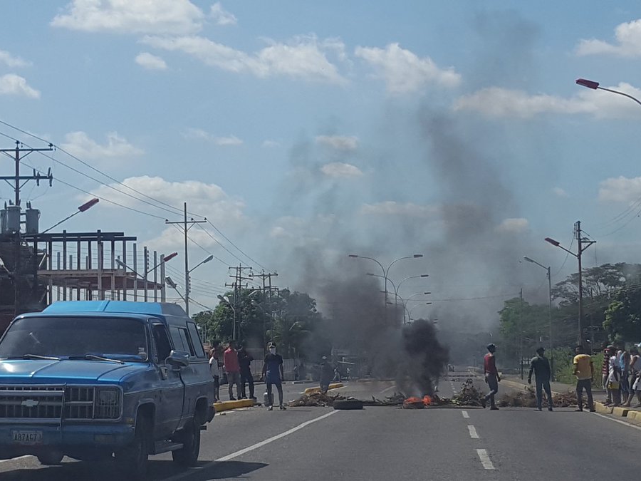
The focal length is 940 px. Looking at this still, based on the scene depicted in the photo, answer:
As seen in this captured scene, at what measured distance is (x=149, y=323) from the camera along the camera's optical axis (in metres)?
12.3

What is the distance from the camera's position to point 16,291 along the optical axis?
4266 centimetres

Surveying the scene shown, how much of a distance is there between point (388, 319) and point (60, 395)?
3667 centimetres

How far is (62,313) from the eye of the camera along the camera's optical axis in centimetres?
1207

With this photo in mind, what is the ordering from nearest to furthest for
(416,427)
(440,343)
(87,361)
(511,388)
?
(87,361)
(416,427)
(440,343)
(511,388)

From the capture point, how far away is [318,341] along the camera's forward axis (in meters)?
74.6

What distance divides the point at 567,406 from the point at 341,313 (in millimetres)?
21270

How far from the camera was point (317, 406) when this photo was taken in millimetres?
29106

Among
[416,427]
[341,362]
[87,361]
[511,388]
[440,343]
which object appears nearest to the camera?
[87,361]

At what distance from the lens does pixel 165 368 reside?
40.1 feet

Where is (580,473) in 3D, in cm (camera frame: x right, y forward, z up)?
(346, 1244, -310)

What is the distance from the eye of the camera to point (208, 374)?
1474cm

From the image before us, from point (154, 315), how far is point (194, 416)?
1.85 m

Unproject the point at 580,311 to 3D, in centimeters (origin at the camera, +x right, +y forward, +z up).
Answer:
(1390, 5012, -382)

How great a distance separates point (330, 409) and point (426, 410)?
114 inches

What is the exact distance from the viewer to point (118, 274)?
62.4 metres

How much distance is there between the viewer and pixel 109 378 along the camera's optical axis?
1057 centimetres

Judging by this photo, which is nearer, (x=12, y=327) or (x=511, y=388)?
(x=12, y=327)

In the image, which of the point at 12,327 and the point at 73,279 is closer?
the point at 12,327

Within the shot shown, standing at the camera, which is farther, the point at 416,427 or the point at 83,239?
the point at 83,239

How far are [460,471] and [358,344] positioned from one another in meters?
31.4

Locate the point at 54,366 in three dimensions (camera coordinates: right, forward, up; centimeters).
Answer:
(-305, 1091, -145)

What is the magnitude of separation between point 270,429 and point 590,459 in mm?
7758
